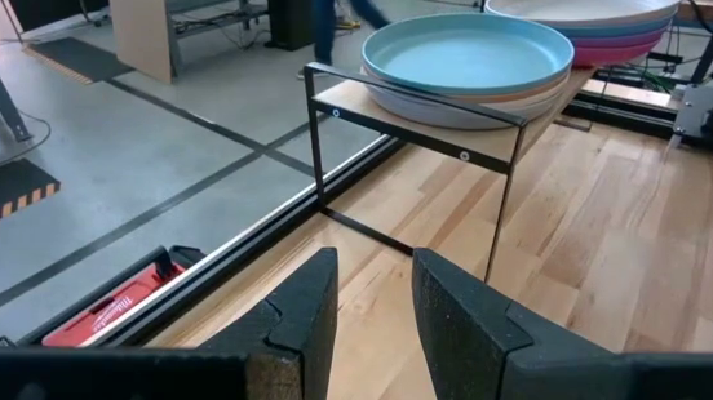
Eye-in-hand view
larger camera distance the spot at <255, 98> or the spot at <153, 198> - The spot at <255, 98>
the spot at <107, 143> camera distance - 2.4 m
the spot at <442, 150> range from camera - 0.3 m
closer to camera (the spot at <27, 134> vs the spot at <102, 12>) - The spot at <27, 134>
